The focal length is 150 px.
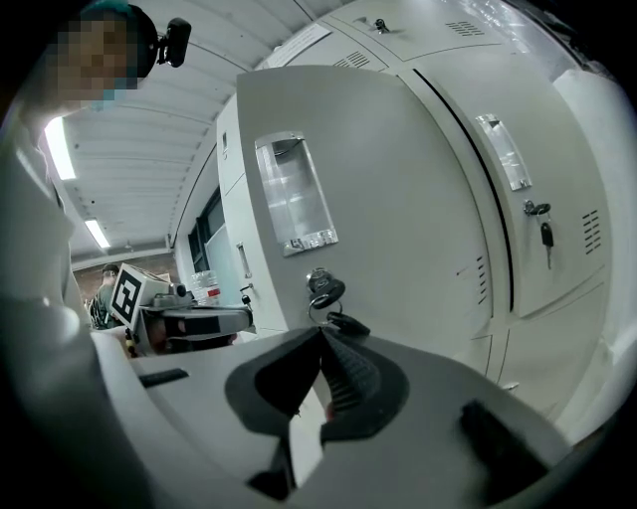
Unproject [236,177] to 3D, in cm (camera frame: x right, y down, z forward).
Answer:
(-25.4, -23.2, 39.8)

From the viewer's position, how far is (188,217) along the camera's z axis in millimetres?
2579

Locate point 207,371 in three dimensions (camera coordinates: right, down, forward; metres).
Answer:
(-0.043, 0.046, 0.041)

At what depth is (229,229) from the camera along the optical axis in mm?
447

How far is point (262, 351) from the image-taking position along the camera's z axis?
2.62 inches

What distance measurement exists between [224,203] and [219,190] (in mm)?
2333

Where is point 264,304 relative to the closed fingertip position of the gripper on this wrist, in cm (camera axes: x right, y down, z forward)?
(-14.8, 9.1, 28.9)

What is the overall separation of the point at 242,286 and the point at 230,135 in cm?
53.3

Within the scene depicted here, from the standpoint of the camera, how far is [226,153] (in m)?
0.427

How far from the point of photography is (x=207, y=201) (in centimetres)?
235.5

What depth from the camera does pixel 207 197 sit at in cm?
224.9

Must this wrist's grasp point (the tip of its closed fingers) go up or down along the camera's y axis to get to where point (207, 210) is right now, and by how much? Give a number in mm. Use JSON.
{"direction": "up", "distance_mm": 919}

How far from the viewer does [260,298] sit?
15.83 inches

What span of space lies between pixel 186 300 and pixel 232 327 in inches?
3.99

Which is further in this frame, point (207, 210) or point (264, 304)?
point (207, 210)

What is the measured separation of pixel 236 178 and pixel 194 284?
1414 mm

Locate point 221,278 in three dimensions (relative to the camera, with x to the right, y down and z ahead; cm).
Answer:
(-179.7, 46.7, 246.0)

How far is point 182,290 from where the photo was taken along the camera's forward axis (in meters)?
0.179

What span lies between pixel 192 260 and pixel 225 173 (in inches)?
156.40

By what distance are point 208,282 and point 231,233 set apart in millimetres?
1257

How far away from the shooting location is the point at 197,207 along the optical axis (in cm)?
239.4
